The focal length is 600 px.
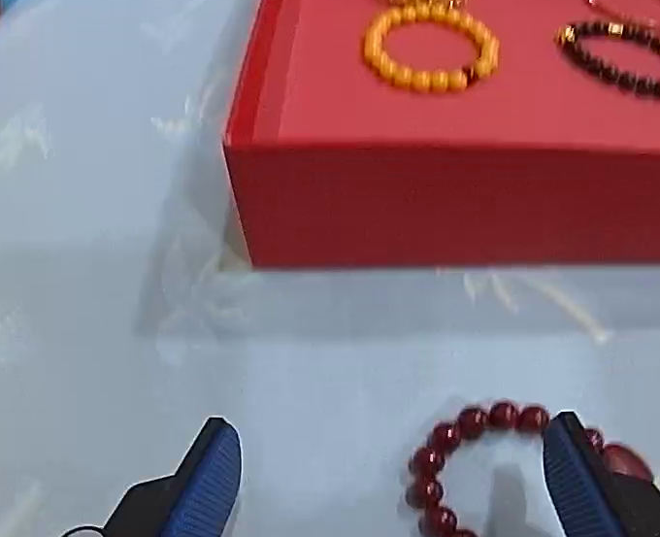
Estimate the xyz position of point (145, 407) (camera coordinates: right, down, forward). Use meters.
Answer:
(-0.050, 0.037, 0.152)

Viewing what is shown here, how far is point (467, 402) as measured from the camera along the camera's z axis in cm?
14.9

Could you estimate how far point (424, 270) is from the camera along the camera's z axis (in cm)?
17.4

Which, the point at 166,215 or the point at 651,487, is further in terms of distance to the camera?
the point at 166,215

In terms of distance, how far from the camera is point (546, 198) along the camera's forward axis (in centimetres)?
14.7

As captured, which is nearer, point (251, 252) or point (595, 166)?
point (595, 166)

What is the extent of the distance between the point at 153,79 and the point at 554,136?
0.168 m

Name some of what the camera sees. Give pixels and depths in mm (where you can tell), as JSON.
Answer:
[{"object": "black bead bracelet", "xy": [628, 58]}, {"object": "red box", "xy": [582, 214], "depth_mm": 151}, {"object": "orange bead bracelet", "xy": [432, 49]}, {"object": "thin red bangle", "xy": [636, 3]}, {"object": "table", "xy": [0, 316], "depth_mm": 171}, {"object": "dark red bead bracelet", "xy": [466, 511]}]

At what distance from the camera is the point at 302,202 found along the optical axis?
15.1 centimetres

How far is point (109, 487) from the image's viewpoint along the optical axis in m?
0.138

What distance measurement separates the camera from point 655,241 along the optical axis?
15.9cm

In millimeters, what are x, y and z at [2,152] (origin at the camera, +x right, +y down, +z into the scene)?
(-138, -47, 220)

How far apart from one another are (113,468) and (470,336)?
103 millimetres

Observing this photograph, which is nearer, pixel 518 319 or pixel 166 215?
pixel 518 319

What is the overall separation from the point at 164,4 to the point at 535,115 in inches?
7.89

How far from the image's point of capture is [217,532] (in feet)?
0.339

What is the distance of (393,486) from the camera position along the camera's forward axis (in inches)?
5.39

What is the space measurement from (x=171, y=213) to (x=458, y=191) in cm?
9.8
